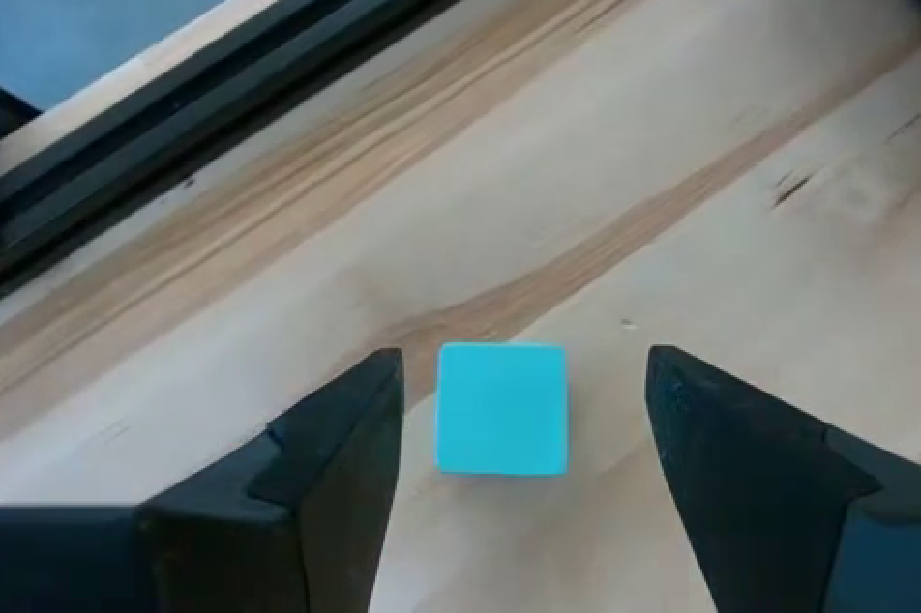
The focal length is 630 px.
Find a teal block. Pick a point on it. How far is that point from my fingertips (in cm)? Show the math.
Where the fingertips would meet: pixel (534, 380), depth ≈ 11.0 cm
Teal block: pixel (500, 430), depth ≈ 14.3 cm
Ahead = object depth - fingertip depth = 14.3 - 11.0 = 3.3 cm
Right of the fingertips ≈ -0.5 cm
Down from the fingertips ≈ 1.7 cm
Distance = √(ahead² + right² + down²) = √(3.3² + (-0.5)² + 1.7²) = 3.7 cm
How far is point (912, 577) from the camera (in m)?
0.051
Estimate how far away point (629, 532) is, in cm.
16.4
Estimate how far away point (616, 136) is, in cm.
18.5
